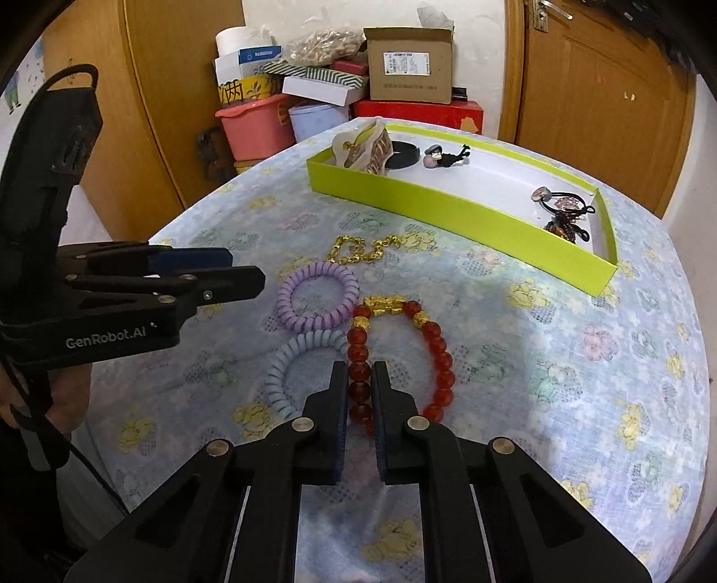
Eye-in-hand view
Input: the surface at 425,78 further than 100 cm from cam
[1] No
[2] Yes
Output: [1] No
Input: Quick one: depth of the surface at 280,117?
[1] 36.4 cm
[2] 72.2 cm
[3] 143.4 cm
[4] 18.3 cm
Output: [2] 72.2 cm
Input: What's the depth of the surface at 576,404 in this frame?
[1] 1.2 cm
[2] 10.7 cm
[3] 2.5 cm
[4] 5.2 cm
Output: [2] 10.7 cm
Input: Depth order question: does the surface at 514,500 come after the surface at 367,457 going away from the camera?
[1] No
[2] Yes
Output: [1] No
Input: What is the depth value of the surface at 235,304?
[1] 17.3 cm
[2] 12.3 cm
Output: [1] 17.3 cm
Input: Determine whether the surface at 137,181 is positioned at a distance of less than 110 cm from the camera.
[1] Yes
[2] No
Output: [1] Yes
Input: How far do you reckon the surface at 280,117 is from the surface at 425,78?
[1] 46.9 cm
[2] 33.1 cm
Output: [1] 46.9 cm
